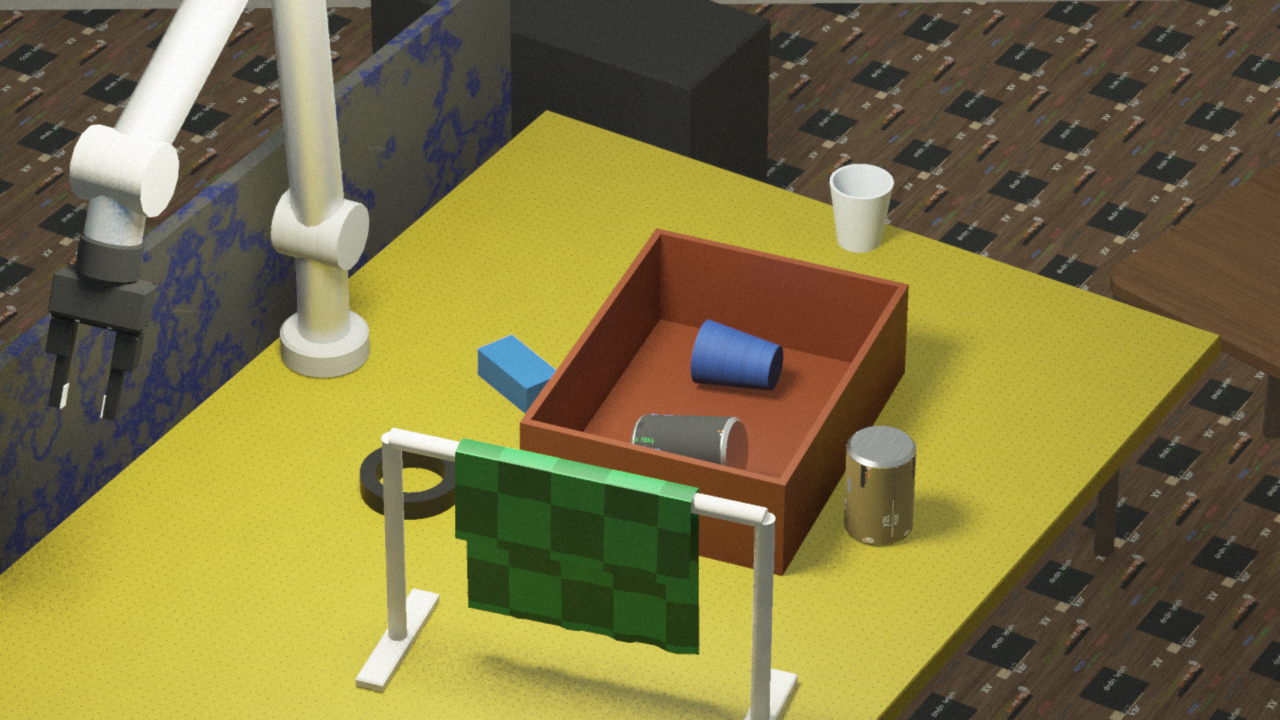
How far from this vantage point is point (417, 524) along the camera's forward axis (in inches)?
201.67

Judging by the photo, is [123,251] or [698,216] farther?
[698,216]

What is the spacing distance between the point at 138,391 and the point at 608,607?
28.19 inches

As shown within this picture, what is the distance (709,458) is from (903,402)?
0.332 m

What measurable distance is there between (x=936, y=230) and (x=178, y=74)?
101.41 inches

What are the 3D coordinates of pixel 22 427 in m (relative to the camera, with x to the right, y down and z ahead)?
(-0.660, 0.072, 5.107)

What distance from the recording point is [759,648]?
4.779 meters

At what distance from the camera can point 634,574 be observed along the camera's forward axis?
4.775 meters

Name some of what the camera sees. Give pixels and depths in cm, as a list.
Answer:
- block (514,371): 529.1 cm
- can (879,485): 504.5 cm

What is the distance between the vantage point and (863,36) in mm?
7690

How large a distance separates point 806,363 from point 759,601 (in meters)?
0.666

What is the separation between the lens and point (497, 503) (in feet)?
15.696

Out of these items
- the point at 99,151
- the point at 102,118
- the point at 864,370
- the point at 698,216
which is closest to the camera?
the point at 99,151

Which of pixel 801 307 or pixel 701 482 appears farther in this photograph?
pixel 801 307

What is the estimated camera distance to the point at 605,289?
5.487 metres

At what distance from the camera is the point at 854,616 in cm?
499.7

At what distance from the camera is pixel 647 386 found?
209.71 inches

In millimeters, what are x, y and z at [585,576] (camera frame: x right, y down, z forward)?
(-55, 219, 4838)
